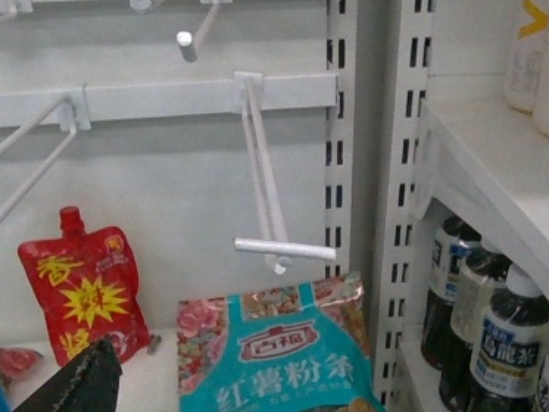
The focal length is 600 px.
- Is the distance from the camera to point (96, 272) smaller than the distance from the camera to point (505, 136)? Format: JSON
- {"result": false}
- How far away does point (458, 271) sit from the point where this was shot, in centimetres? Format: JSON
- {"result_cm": 56.9}
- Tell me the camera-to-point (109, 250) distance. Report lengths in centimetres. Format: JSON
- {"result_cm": 55.2}
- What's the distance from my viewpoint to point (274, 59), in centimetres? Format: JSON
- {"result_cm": 52.7}
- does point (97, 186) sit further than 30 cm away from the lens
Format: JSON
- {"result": true}
